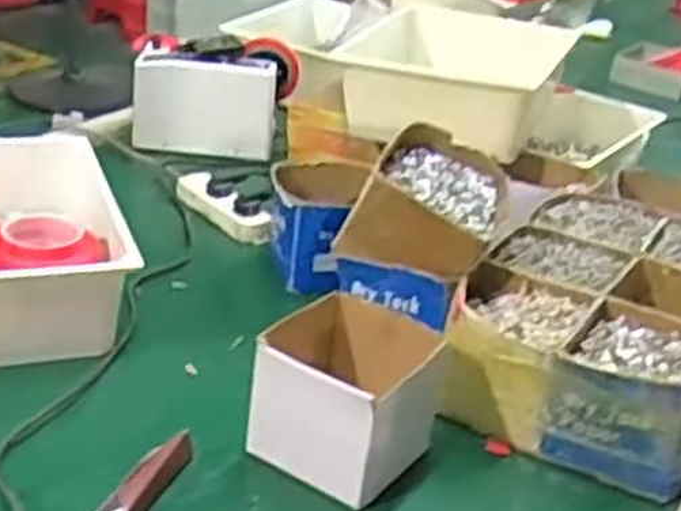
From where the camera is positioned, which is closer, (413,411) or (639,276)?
(413,411)

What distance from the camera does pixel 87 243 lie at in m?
1.08

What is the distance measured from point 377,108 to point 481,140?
0.16 meters

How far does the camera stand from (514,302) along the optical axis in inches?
40.08

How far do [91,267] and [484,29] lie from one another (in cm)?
83.2

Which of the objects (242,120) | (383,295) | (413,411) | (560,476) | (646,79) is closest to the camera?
(413,411)

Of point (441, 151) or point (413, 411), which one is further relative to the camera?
point (441, 151)

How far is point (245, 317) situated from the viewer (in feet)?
3.79

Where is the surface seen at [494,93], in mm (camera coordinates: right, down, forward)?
(196, -207, 1291)

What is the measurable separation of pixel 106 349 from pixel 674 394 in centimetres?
55.3

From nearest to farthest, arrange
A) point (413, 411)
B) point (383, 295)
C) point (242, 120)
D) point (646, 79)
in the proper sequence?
point (413, 411), point (383, 295), point (242, 120), point (646, 79)

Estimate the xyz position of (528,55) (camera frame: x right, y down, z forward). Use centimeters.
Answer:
(29.0, -31.0, 156.8)

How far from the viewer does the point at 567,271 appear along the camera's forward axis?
1075mm

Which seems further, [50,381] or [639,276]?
[639,276]

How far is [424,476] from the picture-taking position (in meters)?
0.93

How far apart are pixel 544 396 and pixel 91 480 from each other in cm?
41.2

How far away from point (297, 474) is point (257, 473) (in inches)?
1.87

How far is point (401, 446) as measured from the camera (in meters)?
0.87

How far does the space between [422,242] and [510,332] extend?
0.13 metres

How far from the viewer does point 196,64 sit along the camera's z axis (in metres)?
1.53

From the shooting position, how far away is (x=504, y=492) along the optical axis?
981 millimetres

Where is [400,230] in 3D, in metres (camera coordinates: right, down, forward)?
(0.060, -0.025, 1.016)

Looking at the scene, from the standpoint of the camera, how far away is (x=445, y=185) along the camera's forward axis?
1.08 meters
